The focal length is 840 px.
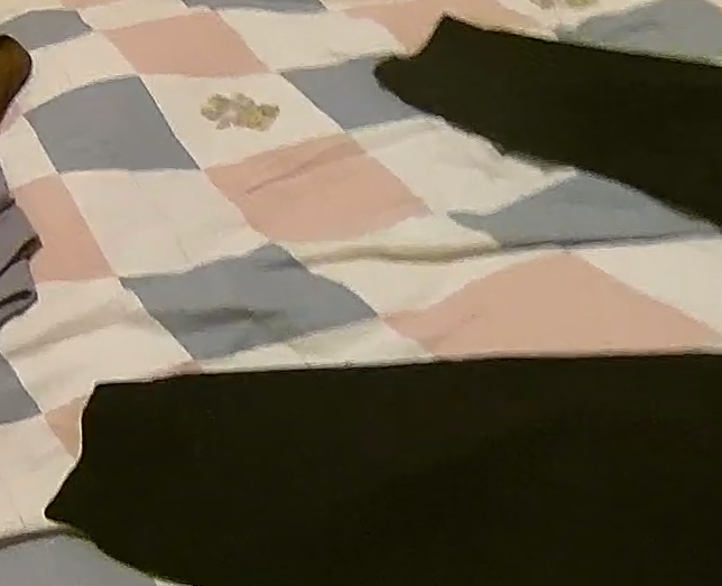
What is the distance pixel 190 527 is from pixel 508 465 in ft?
0.610

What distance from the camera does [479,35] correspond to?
0.712 metres

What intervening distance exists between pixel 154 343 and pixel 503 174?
274 mm

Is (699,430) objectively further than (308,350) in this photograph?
No

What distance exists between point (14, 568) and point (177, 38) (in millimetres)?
541

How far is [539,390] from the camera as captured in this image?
1.471ft

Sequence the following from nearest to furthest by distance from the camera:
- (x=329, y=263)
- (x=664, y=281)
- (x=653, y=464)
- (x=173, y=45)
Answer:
(x=653, y=464), (x=664, y=281), (x=329, y=263), (x=173, y=45)

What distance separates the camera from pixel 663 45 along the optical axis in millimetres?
648

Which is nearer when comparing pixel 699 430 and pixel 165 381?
pixel 699 430

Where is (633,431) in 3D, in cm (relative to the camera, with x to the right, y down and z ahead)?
(14.0, 7.0, 41.2)

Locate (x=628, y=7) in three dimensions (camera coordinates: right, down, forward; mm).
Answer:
(230, -263, 700)

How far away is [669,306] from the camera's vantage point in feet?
1.516

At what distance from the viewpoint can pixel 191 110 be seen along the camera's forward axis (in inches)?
29.49

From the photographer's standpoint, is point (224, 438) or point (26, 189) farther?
point (26, 189)

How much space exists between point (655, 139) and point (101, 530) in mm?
454

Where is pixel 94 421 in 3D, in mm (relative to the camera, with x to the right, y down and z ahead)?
(-178, 80, 535)

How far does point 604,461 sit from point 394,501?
0.112 metres

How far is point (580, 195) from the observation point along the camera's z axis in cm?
55.8

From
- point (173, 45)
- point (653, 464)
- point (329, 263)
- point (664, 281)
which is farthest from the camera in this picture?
point (173, 45)

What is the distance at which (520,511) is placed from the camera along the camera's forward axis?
404 mm

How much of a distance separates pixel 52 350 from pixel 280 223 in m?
0.193

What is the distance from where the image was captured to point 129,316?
58.9 cm

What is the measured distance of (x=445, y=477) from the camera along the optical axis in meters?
0.432
